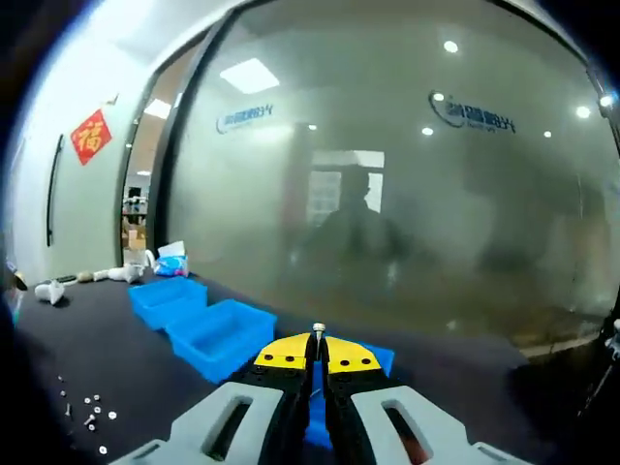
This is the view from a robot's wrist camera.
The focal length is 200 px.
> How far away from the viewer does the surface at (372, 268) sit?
Its depth is about 16.5 in.
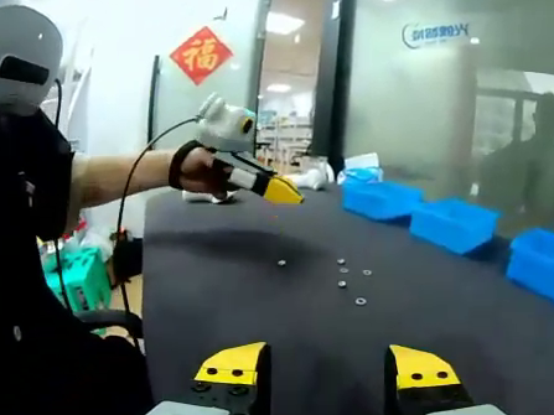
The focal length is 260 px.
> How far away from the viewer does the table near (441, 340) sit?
Its depth is about 6.5 in.
